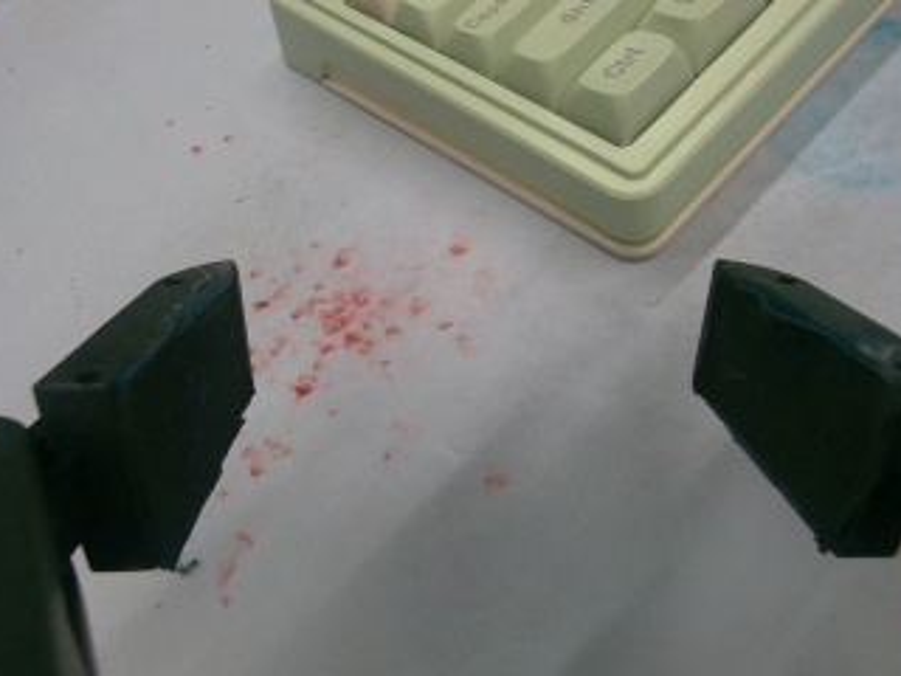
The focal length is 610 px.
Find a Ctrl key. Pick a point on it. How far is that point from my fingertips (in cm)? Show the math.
Where the fingertips would meet: at (469, 312), depth ≈ 10.8 cm
Ctrl key: at (634, 80), depth ≈ 11.9 cm
Ahead = object depth − fingertip depth = 11.9 − 10.8 = 1.1 cm
Right of the fingertips ≈ 3.3 cm
Down from the fingertips ≈ -4.6 cm
Distance = √(ahead² + right² + down²) = √(1.1² + 3.3² + (-4.6)²) = 5.8 cm
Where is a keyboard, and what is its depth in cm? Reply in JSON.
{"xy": [601, 102], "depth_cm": 12.1}
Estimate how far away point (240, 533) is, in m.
0.133
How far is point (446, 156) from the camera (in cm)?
16.4
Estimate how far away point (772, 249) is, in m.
0.125
